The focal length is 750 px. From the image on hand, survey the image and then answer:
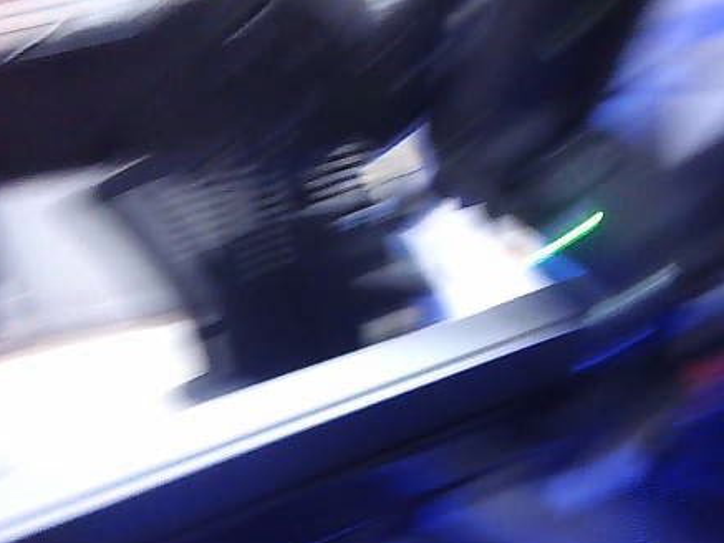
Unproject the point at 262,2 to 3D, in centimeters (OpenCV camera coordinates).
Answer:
(-2.9, -7.9, 22.3)

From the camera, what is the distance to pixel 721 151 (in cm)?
18.0

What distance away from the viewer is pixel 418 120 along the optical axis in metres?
0.235

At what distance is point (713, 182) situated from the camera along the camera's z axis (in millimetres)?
176

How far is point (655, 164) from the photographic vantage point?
0.183 m

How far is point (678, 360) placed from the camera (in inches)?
6.65

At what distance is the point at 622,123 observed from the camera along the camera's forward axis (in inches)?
7.77

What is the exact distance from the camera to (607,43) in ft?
0.646

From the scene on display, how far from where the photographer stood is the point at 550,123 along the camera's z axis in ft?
0.681

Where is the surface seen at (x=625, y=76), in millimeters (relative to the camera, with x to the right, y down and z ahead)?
(73, -54, 204)

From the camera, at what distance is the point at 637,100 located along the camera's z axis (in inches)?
7.96
